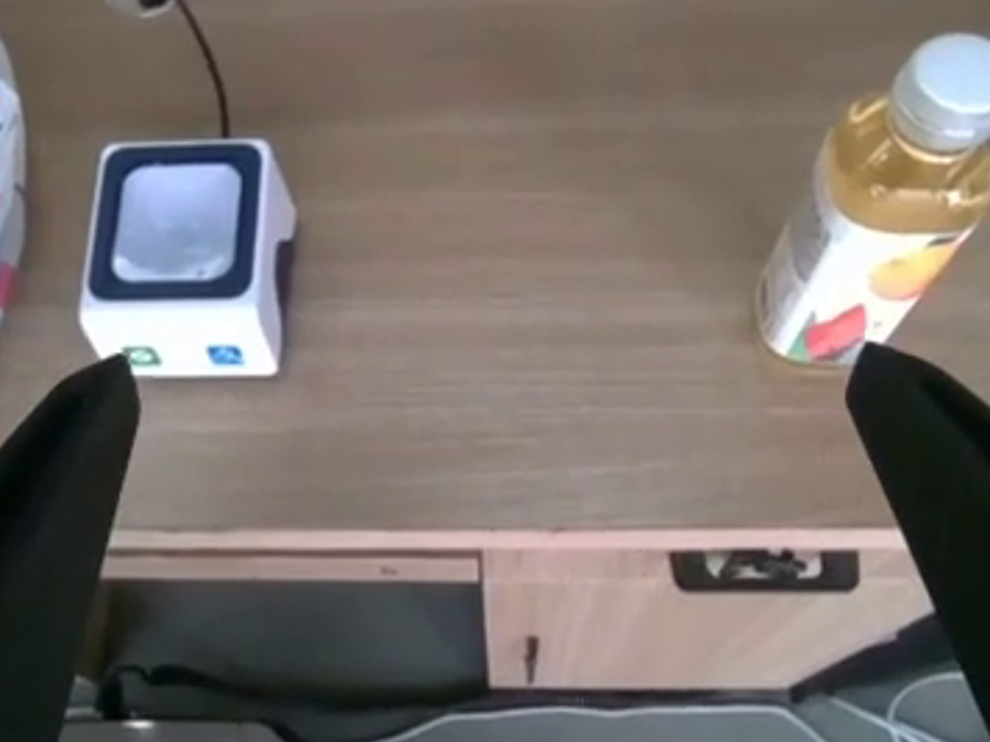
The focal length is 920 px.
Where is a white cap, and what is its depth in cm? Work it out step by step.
Position in the image: (955, 93)
Opposite edges: (955, 34), (955, 148)
Apparent span = 148 - 34 = 114 px
Physical span ≈ 4.0 cm
Distance from the camera = focal length * physical span / apparent span = 920 * 4.0 / 114 = 32.3 cm
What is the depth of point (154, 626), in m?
1.185
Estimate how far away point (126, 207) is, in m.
0.477
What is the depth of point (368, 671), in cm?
113.8
